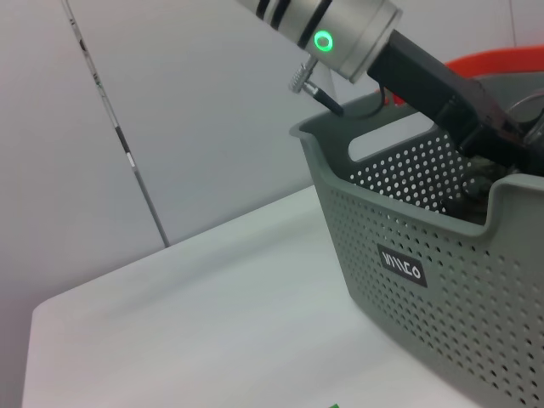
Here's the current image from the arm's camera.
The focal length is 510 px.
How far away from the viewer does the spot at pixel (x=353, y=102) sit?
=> It's roughly 53.7 cm from the lens.
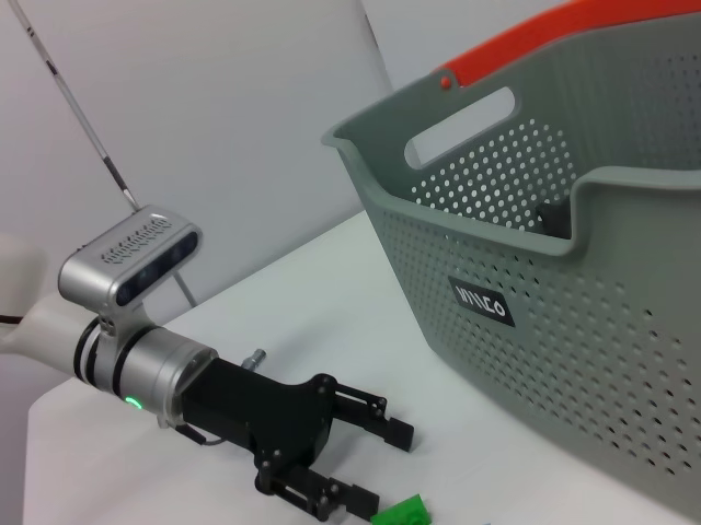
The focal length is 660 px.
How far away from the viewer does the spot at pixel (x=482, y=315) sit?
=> It's roughly 38.3 cm from the lens.
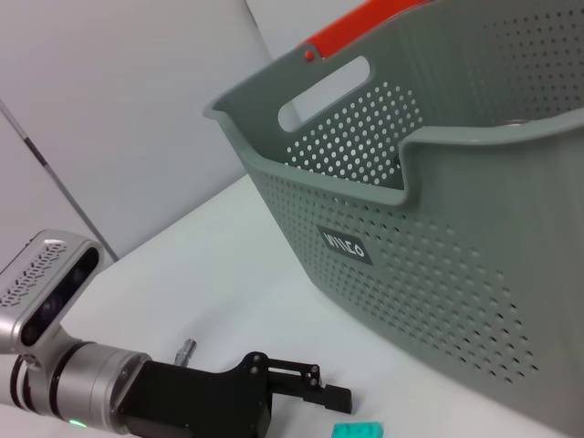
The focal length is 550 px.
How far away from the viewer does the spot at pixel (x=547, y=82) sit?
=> It's roughly 47.4 cm from the lens.
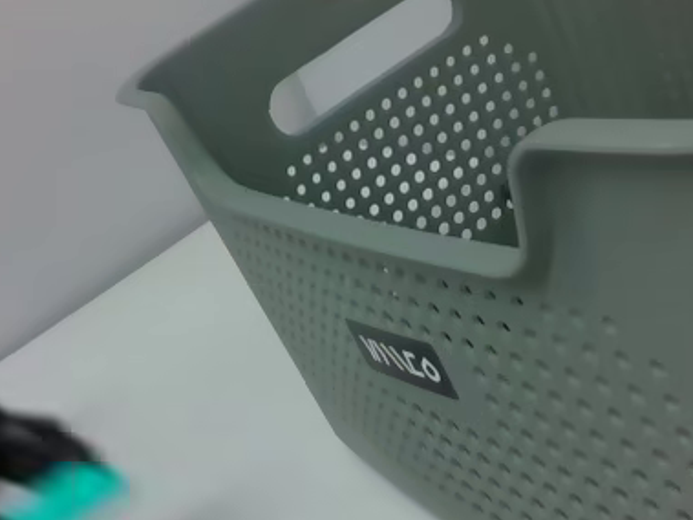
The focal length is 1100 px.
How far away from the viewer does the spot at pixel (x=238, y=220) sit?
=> It's roughly 42.4 cm from the lens.
